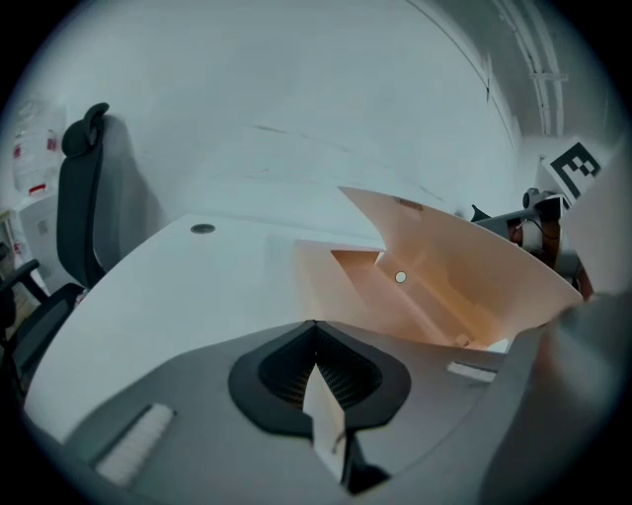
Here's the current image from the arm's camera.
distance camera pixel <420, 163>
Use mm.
534mm
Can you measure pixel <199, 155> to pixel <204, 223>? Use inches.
8.8in
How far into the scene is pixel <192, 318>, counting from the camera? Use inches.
6.0in
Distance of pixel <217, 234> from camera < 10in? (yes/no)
No
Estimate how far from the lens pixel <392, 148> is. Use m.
0.483m
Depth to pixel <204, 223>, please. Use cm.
38.3cm
